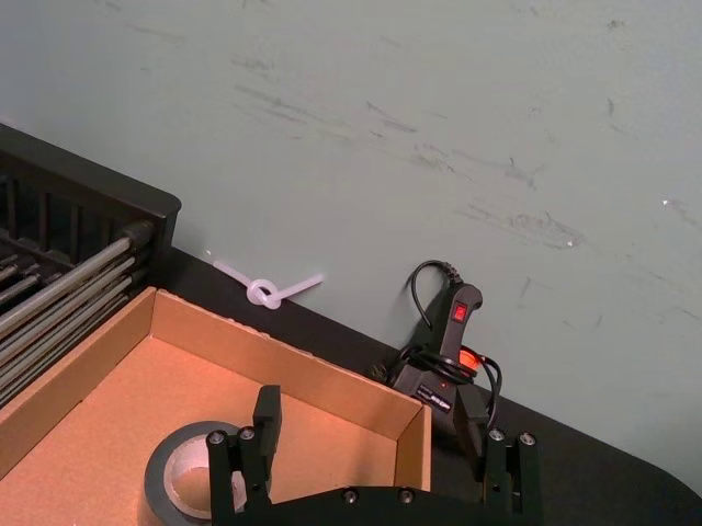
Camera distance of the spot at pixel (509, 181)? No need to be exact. 12 inches
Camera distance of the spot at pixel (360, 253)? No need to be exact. 14 inches
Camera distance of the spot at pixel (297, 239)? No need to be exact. 14 inches
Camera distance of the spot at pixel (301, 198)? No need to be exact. 13 inches
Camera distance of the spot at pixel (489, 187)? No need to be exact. 12 inches
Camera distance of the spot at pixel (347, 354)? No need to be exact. 14 inches
